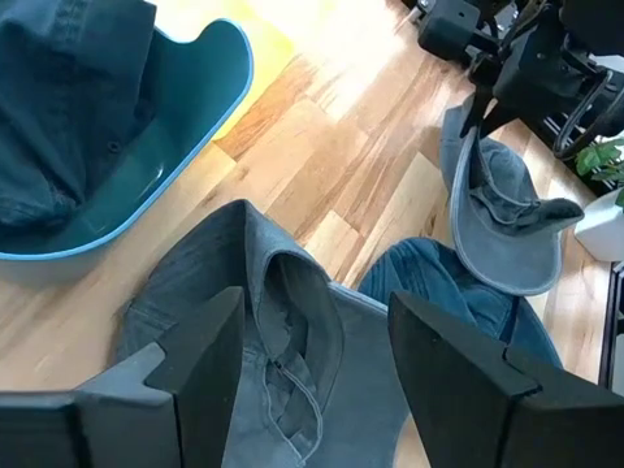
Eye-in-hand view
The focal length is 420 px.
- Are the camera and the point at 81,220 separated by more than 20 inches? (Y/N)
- N
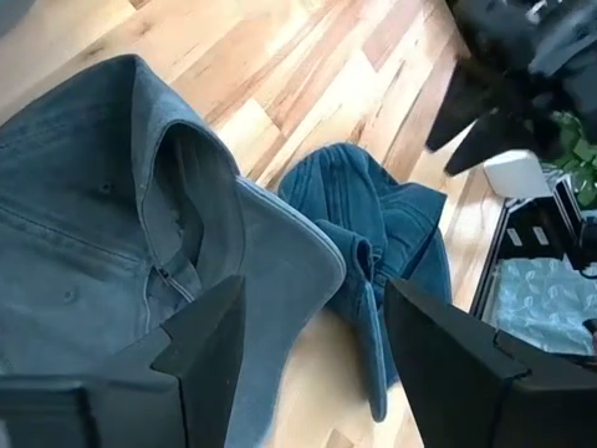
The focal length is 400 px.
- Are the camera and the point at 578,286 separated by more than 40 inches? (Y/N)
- Y
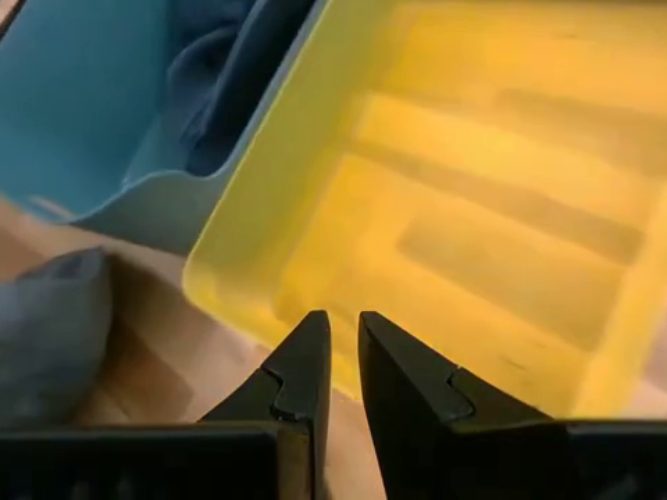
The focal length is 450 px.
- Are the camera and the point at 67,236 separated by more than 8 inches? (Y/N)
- Y
